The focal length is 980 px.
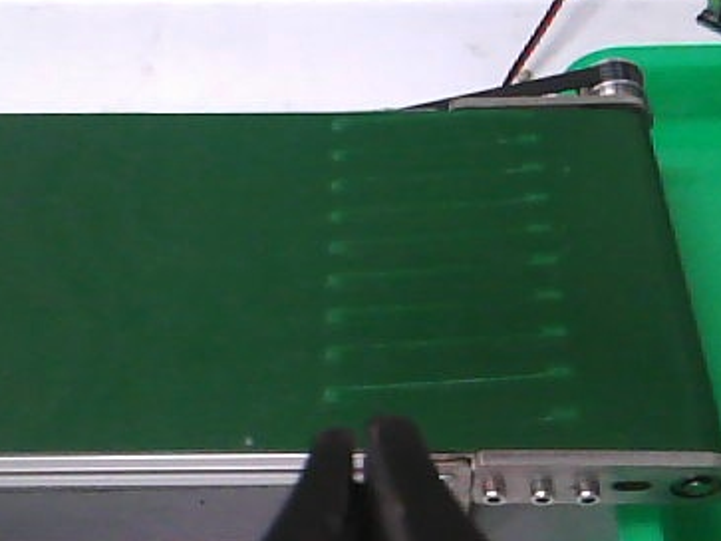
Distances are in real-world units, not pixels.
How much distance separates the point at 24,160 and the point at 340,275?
0.13m

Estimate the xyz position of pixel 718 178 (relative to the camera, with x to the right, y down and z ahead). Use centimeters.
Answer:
(16.2, -4.2, 44.5)

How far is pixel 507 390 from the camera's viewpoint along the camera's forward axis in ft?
1.02

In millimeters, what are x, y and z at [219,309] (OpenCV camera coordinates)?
(-48, 13, 332)

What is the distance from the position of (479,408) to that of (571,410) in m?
0.03

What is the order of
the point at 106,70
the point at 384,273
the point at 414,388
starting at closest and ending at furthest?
the point at 414,388, the point at 384,273, the point at 106,70

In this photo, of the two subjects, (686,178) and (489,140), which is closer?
(489,140)

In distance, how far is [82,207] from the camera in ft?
1.18

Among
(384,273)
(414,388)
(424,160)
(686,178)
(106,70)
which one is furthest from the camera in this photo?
(106,70)

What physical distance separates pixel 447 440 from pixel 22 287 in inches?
6.11

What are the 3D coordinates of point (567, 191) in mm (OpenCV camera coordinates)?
(76, -29, 359)

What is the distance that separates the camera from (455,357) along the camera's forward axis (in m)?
0.32

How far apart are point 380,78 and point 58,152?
18.3 centimetres

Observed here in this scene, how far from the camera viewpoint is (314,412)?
309mm

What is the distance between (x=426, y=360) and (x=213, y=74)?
244 mm

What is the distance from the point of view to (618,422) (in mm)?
302

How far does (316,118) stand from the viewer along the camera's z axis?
0.39m

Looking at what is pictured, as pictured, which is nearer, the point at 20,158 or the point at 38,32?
the point at 20,158

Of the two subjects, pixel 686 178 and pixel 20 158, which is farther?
pixel 686 178

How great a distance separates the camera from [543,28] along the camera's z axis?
0.50 m

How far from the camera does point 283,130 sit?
0.38m

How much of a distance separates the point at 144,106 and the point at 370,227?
18.9cm

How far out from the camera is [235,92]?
494mm
